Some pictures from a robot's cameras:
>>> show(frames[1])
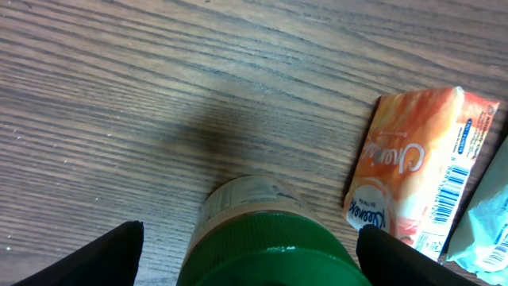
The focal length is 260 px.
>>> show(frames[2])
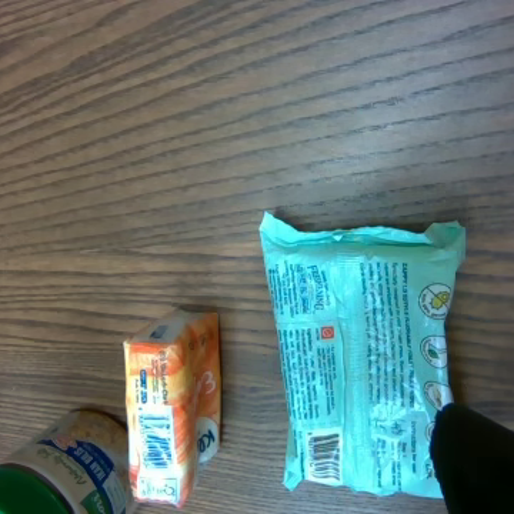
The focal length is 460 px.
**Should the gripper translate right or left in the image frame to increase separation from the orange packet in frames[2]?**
right

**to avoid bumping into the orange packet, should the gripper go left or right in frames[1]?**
left

